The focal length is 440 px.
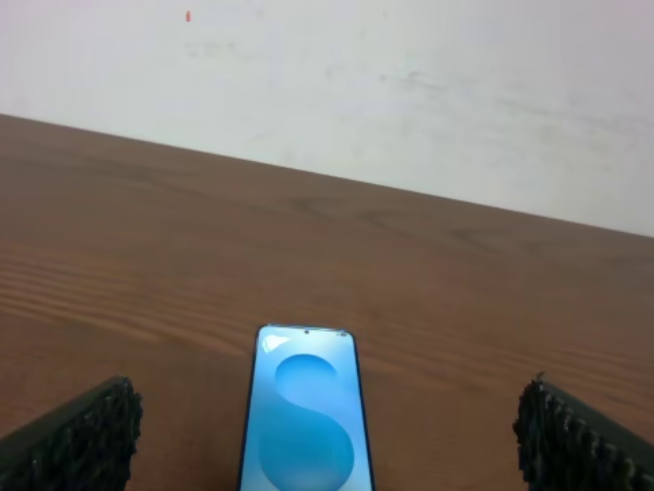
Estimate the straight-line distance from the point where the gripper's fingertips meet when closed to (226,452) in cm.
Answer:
19.7

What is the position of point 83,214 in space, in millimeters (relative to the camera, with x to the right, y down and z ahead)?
(-245, -31, 446)

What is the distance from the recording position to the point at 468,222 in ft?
1.89

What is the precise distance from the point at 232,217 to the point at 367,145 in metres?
0.22

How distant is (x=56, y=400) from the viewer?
0.887 ft

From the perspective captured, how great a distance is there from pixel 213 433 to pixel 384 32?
0.47 meters

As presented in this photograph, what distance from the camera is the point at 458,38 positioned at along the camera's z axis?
1.729ft

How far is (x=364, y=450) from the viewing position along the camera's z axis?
26.6 centimetres

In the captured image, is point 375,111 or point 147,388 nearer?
point 147,388

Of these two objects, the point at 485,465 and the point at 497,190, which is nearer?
the point at 485,465

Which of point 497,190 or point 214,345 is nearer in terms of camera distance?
point 214,345

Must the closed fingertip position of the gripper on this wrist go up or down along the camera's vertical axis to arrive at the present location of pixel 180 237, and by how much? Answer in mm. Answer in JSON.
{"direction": "up", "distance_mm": 41}

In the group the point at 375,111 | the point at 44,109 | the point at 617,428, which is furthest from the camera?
the point at 44,109

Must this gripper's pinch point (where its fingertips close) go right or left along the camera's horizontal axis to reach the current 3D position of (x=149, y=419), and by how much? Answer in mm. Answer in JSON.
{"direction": "left", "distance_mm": 109}

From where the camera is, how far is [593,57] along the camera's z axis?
1.721 feet

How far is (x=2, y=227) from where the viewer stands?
1.334 feet

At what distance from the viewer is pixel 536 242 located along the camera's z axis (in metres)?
0.56

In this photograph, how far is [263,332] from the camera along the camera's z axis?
337mm

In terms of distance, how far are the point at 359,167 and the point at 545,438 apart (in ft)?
1.83

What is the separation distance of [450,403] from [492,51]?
0.42 metres

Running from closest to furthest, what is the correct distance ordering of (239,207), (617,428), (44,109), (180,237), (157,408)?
(617,428) < (157,408) < (180,237) < (239,207) < (44,109)

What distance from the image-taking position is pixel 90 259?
388mm

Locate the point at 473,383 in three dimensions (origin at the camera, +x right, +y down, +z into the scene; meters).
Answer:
(0.113, 0.107, 0.338)

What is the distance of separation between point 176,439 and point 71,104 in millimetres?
535

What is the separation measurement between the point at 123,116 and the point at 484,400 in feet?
1.88

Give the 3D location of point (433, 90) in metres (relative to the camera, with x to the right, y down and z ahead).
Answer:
(0.136, -0.196, 0.559)

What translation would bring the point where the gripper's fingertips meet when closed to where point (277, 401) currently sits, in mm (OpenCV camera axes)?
(-32, 67, 190)
